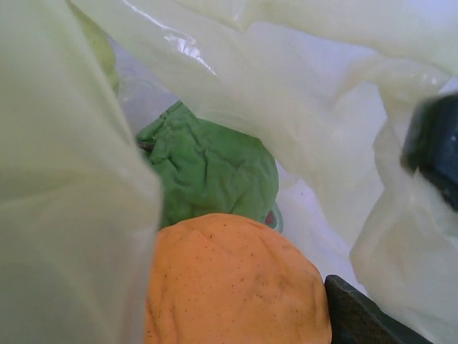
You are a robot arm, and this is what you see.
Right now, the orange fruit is 15 mm from the gripper tips.
